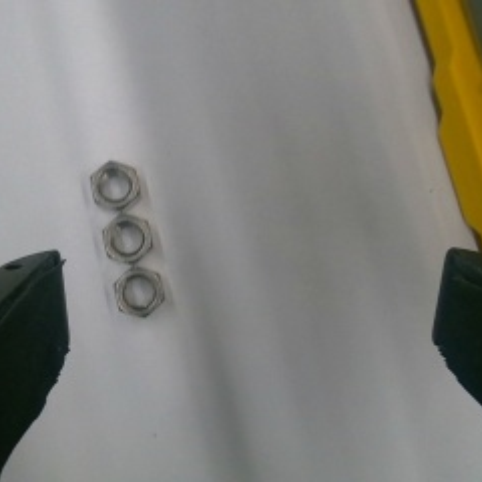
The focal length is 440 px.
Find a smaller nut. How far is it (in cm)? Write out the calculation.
Location: (139, 292)
Endpoints: (115, 292), (163, 292)
Span in the image = 163 - 115 = 48 px
True span ≈ 2.2 cm
Distance from the camera = focal length × true span / span in the image = 440 × 2.2 / 48 = 20.2 cm
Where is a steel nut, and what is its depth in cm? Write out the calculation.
Location: (117, 189)
Endpoints: (91, 185), (139, 185)
Span in the image = 139 - 91 = 48 px
True span ≈ 2.2 cm
Distance from the camera = focal length × true span / span in the image = 440 × 2.2 / 48 = 20.2 cm
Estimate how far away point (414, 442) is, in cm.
20.6
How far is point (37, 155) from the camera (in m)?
0.202
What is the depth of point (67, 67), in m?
0.208
